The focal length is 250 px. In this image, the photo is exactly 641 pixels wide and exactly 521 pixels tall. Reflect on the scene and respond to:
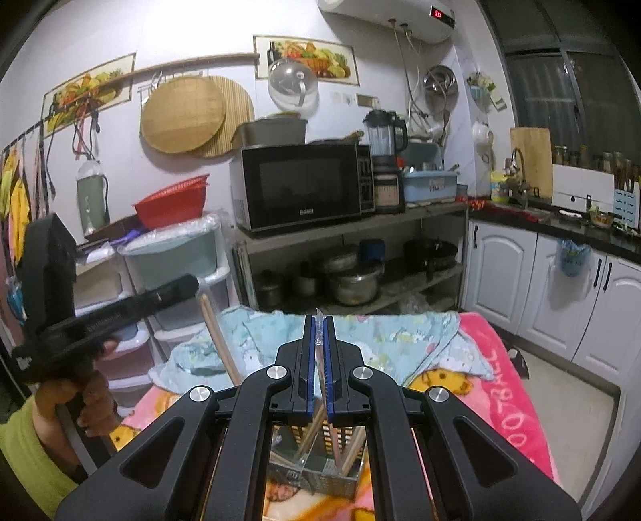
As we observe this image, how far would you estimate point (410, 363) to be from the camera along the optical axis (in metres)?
0.44

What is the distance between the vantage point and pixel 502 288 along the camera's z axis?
3.465 feet

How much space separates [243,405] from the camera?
2.44 inches

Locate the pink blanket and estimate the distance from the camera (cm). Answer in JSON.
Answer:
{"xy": [501, 381], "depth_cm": 34.6}

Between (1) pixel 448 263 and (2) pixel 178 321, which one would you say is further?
(1) pixel 448 263

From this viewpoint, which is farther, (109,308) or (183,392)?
(183,392)

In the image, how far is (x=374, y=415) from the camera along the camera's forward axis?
6.1 centimetres

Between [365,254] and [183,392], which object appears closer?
[183,392]

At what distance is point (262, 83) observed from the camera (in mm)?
903

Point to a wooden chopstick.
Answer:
[220, 340]

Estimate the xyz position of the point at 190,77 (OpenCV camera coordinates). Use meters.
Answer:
(-0.554, -0.801, 0.729)

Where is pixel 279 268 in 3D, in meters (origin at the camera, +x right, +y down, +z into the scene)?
(-0.182, 0.024, 1.142)

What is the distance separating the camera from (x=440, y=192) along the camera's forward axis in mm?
1103

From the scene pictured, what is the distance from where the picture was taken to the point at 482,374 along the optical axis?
1.231 feet

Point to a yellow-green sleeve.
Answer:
(24, 453)

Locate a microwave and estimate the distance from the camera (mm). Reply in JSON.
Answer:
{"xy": [300, 184], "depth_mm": 745}

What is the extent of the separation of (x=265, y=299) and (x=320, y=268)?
27.0cm

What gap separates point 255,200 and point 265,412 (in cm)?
70.4

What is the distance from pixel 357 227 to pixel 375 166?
0.893 ft

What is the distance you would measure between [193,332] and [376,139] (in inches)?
39.59

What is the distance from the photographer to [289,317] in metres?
0.61

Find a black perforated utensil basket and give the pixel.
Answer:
(320,464)
